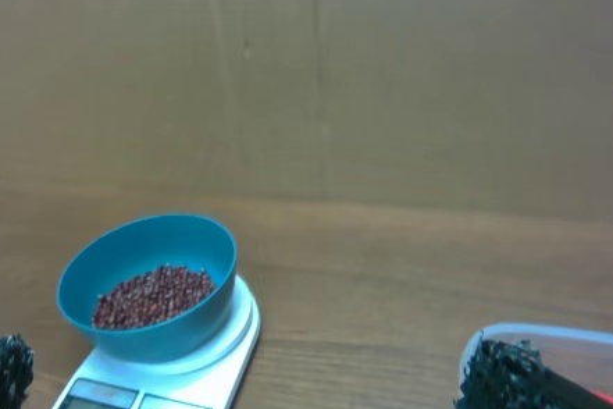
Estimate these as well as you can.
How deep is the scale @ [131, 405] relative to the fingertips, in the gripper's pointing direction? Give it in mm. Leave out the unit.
205
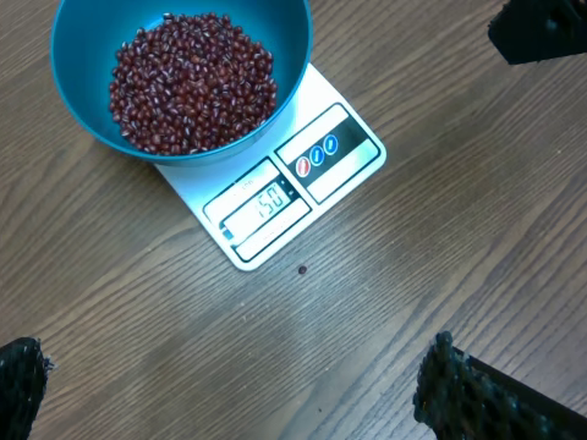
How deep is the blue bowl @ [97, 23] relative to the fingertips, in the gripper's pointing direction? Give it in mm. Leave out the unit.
252
